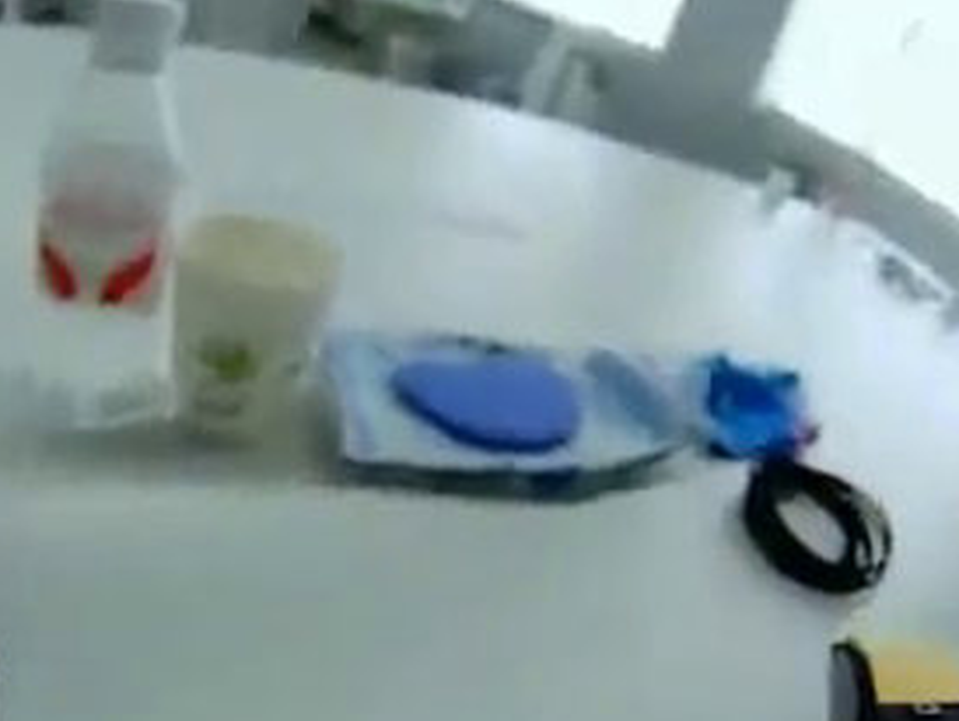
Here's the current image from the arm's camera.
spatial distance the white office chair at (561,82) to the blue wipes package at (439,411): 3035 millimeters
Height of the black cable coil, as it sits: 18 millimeters
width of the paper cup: 61 millimeters
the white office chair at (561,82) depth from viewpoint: 3069 millimeters
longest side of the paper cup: 97 millimeters
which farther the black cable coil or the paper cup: the black cable coil
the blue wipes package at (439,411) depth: 368 millimeters
